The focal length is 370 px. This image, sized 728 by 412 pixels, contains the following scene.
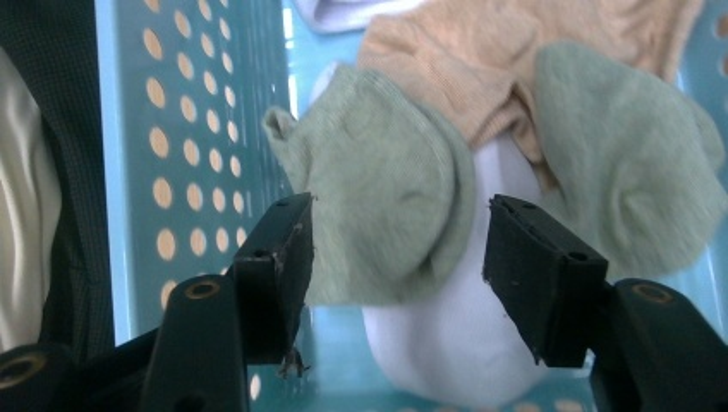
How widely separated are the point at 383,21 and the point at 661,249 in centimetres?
13.6

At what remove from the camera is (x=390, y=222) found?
125 millimetres

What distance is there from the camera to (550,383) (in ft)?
0.50

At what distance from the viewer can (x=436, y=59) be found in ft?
0.51

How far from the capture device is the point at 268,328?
0.239 feet

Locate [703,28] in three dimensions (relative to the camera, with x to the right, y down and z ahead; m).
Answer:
(0.135, -0.070, 0.147)

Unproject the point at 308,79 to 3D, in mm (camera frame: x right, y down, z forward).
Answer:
(-26, -59, 175)

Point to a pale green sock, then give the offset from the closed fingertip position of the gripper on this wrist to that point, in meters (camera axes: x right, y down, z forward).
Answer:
[387,196], offset (-0.001, -0.010, 0.014)

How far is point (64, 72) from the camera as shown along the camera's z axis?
0.660 ft

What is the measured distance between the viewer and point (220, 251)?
135 mm

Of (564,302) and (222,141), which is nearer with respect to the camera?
(564,302)

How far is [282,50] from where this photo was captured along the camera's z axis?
0.18m

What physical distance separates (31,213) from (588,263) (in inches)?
9.76

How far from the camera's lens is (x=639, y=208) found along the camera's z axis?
0.13 metres

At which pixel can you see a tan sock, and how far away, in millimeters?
[481, 59], 155 millimeters

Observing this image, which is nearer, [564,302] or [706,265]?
[564,302]

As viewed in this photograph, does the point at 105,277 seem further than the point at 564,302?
Yes

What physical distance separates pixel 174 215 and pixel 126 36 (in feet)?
0.17

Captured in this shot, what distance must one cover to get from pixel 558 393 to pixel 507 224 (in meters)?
0.10

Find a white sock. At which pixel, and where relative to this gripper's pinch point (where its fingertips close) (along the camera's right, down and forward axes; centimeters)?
(447, 344), offset (2.3, 4.6, 2.8)
